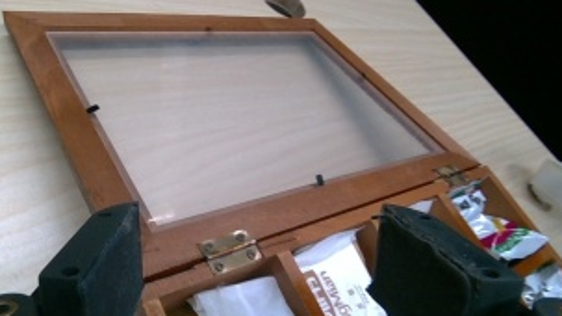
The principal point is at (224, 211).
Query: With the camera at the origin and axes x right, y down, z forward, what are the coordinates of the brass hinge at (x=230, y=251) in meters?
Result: (0.003, 0.017, 0.164)
